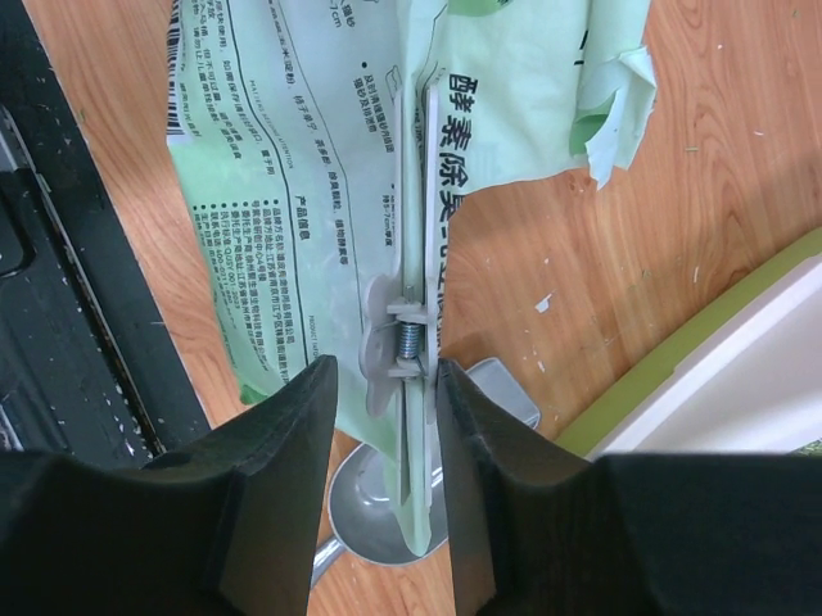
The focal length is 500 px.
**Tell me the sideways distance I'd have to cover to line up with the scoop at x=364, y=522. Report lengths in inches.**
Estimate: 0.8 inches to the left.

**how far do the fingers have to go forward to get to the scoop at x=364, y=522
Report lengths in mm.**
14 millimetres from the fingertips.

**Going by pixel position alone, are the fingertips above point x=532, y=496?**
Yes.

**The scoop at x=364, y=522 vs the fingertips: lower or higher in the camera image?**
The scoop at x=364, y=522 is lower in the camera image.

